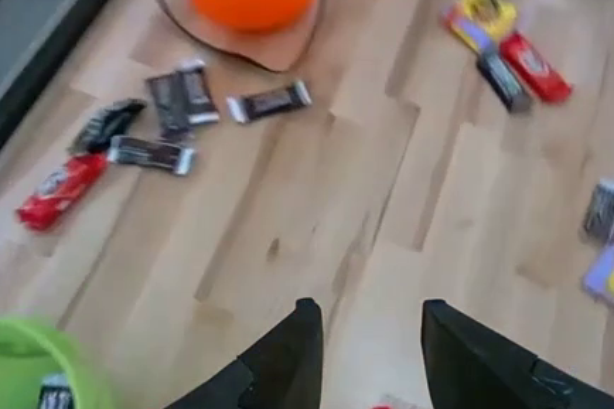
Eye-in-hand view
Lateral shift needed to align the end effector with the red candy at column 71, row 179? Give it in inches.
9.7 in left, approximately.
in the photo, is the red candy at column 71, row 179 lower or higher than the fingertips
The red candy at column 71, row 179 is higher in the photo.
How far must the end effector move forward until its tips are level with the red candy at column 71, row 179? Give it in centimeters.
I'd say 30.7 cm.
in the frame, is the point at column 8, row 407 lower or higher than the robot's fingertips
The point at column 8, row 407 is lower in the frame.
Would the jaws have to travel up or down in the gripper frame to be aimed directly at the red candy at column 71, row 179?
Go down.
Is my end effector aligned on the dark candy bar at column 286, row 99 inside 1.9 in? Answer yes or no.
no
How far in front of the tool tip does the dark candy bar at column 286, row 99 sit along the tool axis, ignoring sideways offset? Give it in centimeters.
38.9 cm along the approach axis.
